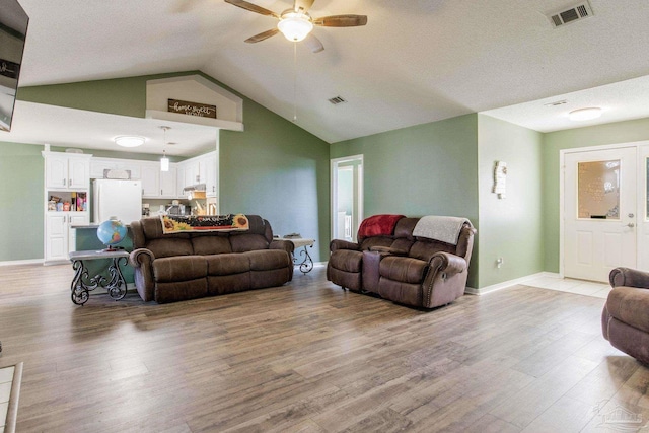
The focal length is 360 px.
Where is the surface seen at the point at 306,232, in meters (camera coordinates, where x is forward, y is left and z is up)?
(7.01, 0.35, -0.32)

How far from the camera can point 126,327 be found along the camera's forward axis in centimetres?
348

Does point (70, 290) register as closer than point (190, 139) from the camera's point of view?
Yes

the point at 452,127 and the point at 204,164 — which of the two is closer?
the point at 452,127

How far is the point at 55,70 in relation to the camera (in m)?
4.27

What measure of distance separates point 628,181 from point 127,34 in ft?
22.0

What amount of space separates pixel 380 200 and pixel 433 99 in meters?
1.97

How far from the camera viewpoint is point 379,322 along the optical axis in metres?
3.61

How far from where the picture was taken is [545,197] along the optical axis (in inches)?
236

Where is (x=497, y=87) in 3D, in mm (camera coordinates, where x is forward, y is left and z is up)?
(4148, -1994, 1485)

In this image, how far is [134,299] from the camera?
454 cm

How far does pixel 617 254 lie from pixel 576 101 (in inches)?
97.9

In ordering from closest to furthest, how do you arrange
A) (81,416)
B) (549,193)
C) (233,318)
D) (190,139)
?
(81,416) < (233,318) < (549,193) < (190,139)

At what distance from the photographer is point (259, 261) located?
16.7 feet

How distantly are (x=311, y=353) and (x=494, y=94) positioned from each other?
3616mm

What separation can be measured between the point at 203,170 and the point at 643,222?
7635 millimetres

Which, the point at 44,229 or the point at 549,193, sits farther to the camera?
the point at 44,229

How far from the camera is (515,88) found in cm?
411

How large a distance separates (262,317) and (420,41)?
3318 mm

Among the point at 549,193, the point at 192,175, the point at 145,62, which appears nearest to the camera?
the point at 145,62

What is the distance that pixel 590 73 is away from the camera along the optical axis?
3615 millimetres

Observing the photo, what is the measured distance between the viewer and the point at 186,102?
568cm

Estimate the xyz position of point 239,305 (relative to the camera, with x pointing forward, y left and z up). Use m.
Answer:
(4.27, 1.00, -1.06)
